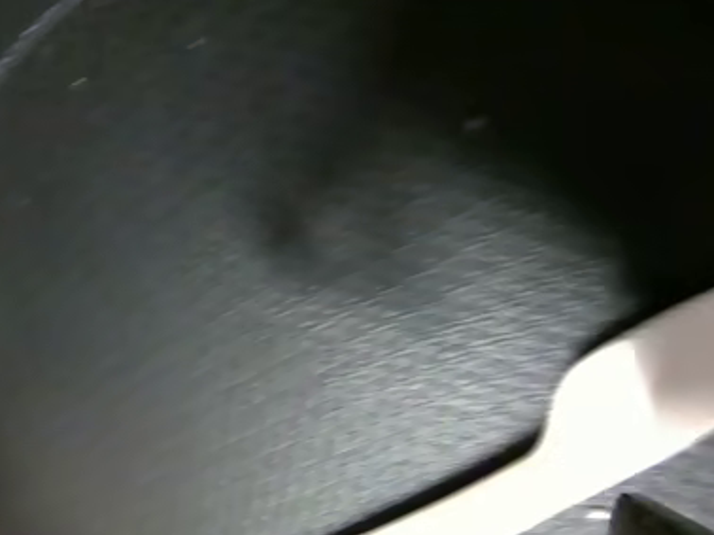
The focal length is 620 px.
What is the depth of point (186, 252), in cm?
15.5
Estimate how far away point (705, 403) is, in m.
0.113
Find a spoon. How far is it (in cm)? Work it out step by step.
Location: (550, 458)
Endpoints: (559, 382), (614, 485)
Size in pixels = √((614 − 559)² + (485 − 382)²) = 117 px
True size ≈ 2.4 cm
Depth = focal length × true size ÷ size in pixels = 620 × 2.4 ÷ 117 = 12.7 cm
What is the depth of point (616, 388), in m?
0.119
